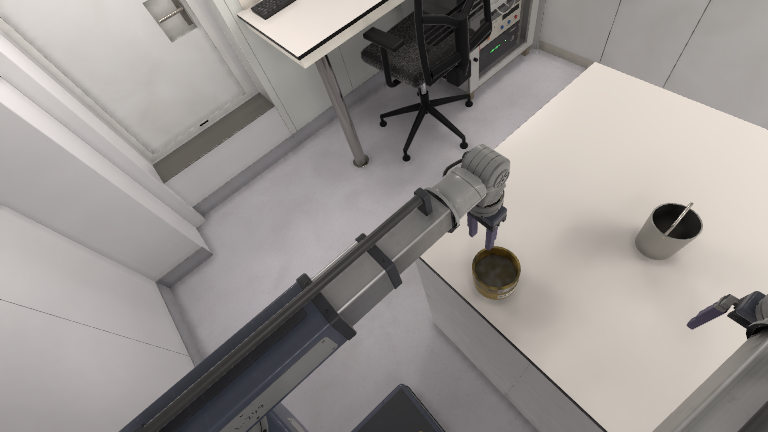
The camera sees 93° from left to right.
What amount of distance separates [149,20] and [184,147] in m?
0.71

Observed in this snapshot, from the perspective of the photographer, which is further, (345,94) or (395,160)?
(345,94)

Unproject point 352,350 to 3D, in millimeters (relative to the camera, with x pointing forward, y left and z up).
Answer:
(1783, 154, -659)

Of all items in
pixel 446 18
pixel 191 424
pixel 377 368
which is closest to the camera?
pixel 191 424

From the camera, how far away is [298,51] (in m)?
1.56

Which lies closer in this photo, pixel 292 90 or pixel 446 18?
pixel 446 18

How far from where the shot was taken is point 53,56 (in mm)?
1668

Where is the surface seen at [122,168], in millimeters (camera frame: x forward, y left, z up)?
(1880, 1350, 245)

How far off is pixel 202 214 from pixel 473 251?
207.3 cm

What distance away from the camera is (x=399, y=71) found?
184.9 centimetres

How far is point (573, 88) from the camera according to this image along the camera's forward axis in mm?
1156

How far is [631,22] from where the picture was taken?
2.03 m

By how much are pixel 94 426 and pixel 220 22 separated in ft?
6.13

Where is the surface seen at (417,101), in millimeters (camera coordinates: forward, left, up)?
(2601, -239, 818)

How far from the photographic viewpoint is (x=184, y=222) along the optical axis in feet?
7.34

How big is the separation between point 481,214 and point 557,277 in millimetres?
354

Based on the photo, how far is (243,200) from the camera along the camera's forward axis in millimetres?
2441

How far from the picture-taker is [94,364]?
1226 millimetres

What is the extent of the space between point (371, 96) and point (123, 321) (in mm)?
2056

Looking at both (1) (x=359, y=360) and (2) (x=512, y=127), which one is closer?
(1) (x=359, y=360)

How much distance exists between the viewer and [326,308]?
46.7 cm

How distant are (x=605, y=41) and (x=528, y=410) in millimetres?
2133

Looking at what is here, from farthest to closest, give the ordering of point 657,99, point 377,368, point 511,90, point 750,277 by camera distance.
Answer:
point 511,90 > point 377,368 > point 657,99 > point 750,277
